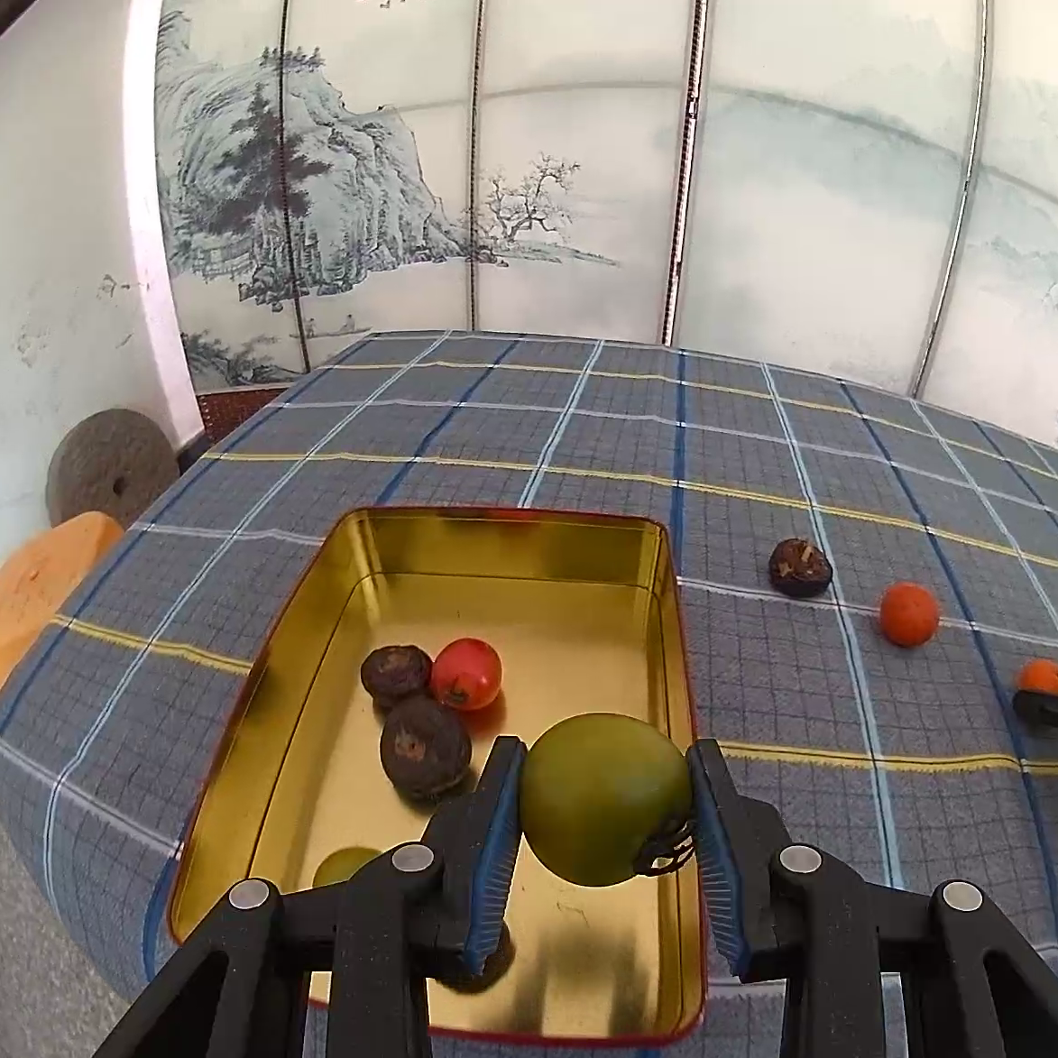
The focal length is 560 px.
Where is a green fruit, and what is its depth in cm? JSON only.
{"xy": [602, 780], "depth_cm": 9.9}
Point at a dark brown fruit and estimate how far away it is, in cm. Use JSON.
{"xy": [422, 736], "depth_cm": 20.8}
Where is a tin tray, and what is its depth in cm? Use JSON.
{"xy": [573, 597], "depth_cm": 30.6}
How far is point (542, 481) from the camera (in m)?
0.393
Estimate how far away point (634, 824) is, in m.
0.097
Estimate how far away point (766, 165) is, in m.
0.674
